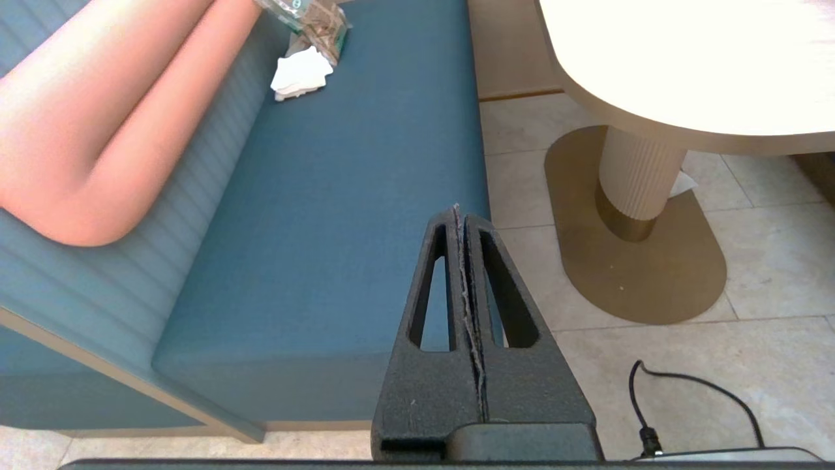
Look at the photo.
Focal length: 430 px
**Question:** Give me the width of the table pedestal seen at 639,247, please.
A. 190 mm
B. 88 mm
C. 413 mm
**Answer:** C

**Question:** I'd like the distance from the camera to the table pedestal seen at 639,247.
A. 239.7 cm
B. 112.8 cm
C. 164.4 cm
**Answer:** B

